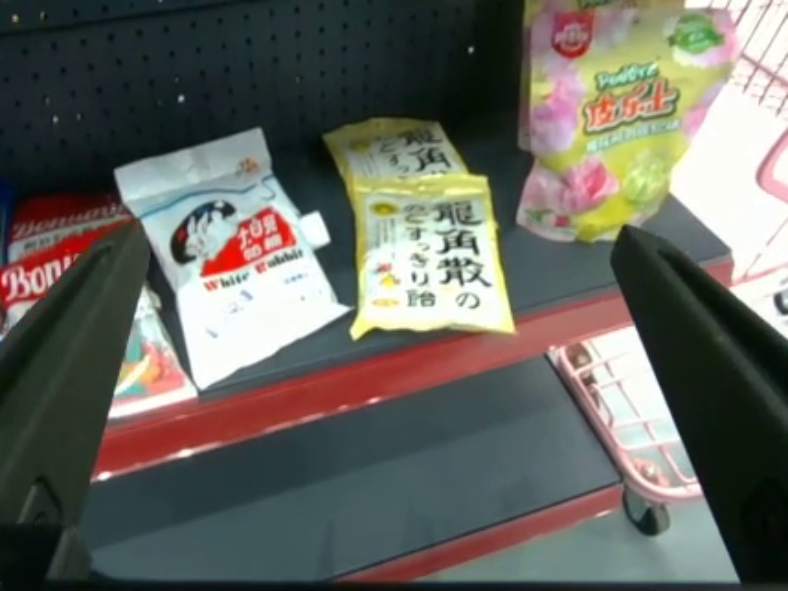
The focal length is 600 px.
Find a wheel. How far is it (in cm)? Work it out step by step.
Position in the image: (647, 516)
Opposite edges: (622, 505), (667, 526)
Span in pixels = √((667 - 622)² + (526 - 505)²) = 50 px
Real span ≈ 6.8 cm
Distance from the camera = focal length × real span / span in pixels = 600 × 6.8 / 50 = 81.6 cm
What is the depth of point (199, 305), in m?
0.480
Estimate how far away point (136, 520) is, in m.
0.773
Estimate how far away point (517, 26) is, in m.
0.650
